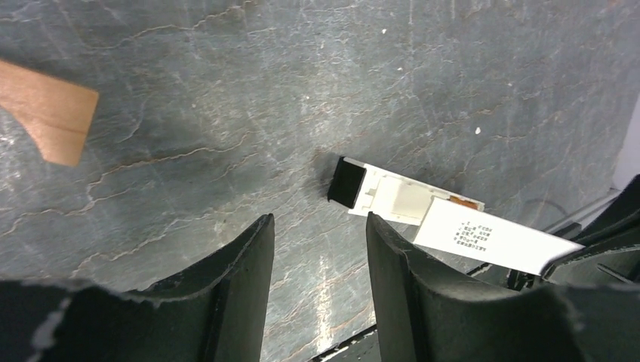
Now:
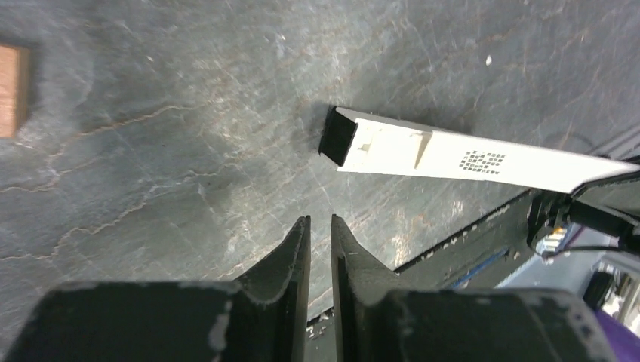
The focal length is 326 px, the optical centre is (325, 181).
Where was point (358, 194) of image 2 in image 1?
[357, 242]
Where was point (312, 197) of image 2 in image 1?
[315, 242]
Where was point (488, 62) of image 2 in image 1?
[477, 132]
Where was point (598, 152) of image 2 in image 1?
[570, 220]
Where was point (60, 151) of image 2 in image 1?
[99, 180]
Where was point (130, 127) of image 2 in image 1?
[165, 163]
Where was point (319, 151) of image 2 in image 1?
[328, 198]
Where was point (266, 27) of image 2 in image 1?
[294, 87]
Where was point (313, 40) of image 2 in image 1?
[332, 101]
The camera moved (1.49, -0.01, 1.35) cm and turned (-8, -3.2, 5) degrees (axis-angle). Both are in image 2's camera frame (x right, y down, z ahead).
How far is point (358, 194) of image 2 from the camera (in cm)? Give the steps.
Same point in image 1: (357, 242)
Lens distortion: small
Without the rotation = (357, 242) rotated by (8, 3.2, -5) degrees = (378, 192)
Disparity in x = 378 - 358 = 20 px
Pixels from centre = 378 - 325 = 53 px
Depth = (focal length * move right - pixels from centre * move ahead) / disparity = (326 * 1.49 - 53 * 1.35) / 20 = (485.74 - 71.55) / 20 = 414.19 / 20 = 20.7 cm
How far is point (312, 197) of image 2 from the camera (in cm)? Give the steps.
Same point in image 1: (315, 242)
Lens distortion: small
Without the rotation = (315, 242) rotated by (8, 3.2, -5) degrees = (337, 196)
Disparity in x = 337 - 312 = 25 px
Pixels from centre = 337 - 325 = 12 px
Depth = (focal length * move right - pixels from centre * move ahead) / disparity = (326 * 1.49 - 12 * 1.35) / 25 = (485.74 - 16.2) / 25 = 469.54 / 25 = 18.8 cm
